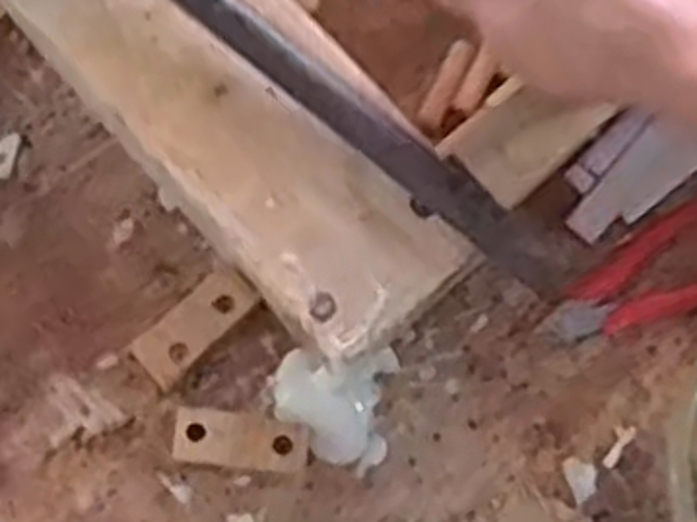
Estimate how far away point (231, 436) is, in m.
0.574
